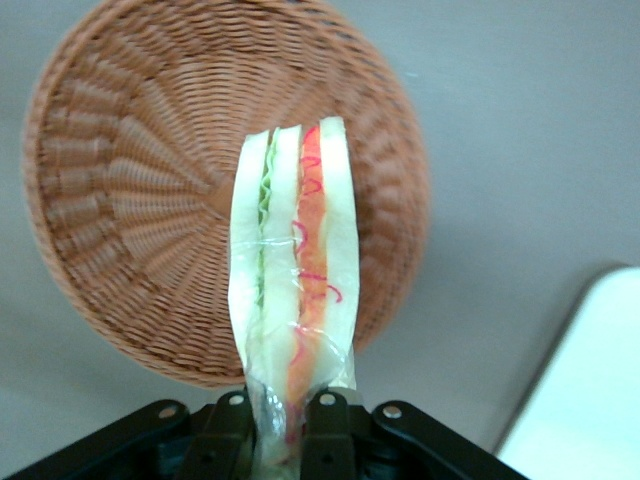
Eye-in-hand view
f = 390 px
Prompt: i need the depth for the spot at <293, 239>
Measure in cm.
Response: The spot at <293, 239> sits 15.3 centimeters from the camera.

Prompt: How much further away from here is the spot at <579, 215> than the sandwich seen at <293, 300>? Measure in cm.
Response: The camera's distance to the spot at <579, 215> is greater than its distance to the sandwich seen at <293, 300> by 15.6 centimeters.

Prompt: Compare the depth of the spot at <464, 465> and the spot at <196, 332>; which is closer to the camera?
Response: Of the spot at <464, 465> and the spot at <196, 332>, the camera is closer to the spot at <464, 465>.

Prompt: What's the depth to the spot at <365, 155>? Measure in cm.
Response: The z-distance from the camera to the spot at <365, 155> is 28.6 centimeters.

